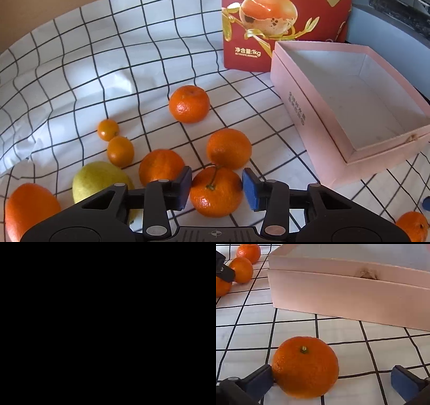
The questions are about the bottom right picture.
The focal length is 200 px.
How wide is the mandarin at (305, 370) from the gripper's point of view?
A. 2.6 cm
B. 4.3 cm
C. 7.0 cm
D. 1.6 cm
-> B. 4.3 cm
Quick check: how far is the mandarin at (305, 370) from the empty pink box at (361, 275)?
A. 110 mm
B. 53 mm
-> A. 110 mm
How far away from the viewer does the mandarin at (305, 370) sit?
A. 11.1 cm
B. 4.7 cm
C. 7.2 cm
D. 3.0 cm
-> A. 11.1 cm
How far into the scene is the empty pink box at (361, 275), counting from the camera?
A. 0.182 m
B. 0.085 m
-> A. 0.182 m
